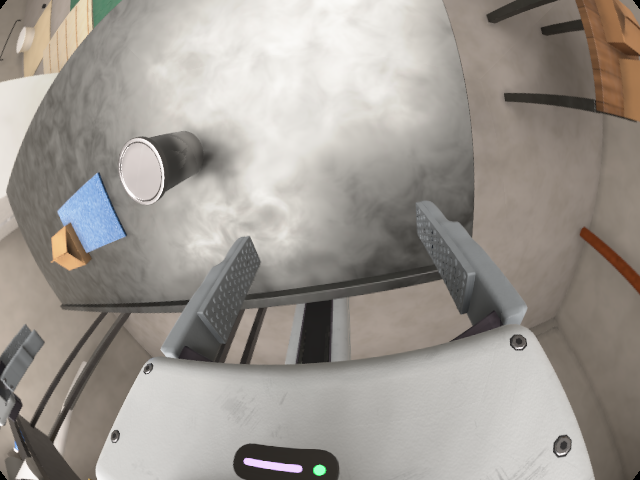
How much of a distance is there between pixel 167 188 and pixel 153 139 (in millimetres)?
68

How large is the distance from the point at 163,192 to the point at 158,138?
0.073 metres

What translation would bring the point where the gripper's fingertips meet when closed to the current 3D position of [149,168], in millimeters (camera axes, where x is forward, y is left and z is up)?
(83, 216, 84)

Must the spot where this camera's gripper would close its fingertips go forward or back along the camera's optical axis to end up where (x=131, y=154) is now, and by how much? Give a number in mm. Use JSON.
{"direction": "forward", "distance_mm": 73}

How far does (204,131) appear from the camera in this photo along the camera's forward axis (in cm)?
30.7

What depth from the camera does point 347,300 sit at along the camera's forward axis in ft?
2.915

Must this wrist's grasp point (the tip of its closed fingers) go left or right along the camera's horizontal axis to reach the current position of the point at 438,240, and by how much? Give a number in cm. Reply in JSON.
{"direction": "right", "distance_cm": 4.7}

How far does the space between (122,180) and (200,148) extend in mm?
128

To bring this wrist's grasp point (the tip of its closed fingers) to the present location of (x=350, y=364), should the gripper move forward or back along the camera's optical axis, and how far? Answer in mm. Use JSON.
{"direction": "back", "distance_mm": 101}

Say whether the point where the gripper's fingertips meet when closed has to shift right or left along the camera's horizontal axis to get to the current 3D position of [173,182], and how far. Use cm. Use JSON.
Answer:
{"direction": "left", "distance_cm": 20.2}

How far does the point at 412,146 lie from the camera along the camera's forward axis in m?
0.302

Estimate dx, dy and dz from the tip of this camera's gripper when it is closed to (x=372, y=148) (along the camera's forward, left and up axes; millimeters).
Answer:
(163, -65, 124)

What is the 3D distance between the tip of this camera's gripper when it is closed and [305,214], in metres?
0.226

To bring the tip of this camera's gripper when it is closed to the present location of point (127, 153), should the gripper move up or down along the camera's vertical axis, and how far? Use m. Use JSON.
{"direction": "up", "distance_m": 0.107}

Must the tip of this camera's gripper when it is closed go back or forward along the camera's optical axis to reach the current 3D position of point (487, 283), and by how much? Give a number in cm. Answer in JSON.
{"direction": "back", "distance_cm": 8.2}

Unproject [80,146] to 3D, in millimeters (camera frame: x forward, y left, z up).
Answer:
(308, 538, 210)

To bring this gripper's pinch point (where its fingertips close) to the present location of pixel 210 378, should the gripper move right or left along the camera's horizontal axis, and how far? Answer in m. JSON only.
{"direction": "left", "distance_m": 0.034}

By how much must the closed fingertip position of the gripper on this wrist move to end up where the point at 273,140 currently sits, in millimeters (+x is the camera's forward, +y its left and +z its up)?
(166, 74, 138)

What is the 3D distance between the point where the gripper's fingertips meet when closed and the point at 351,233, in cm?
23.6

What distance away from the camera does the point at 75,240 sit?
41.5 centimetres
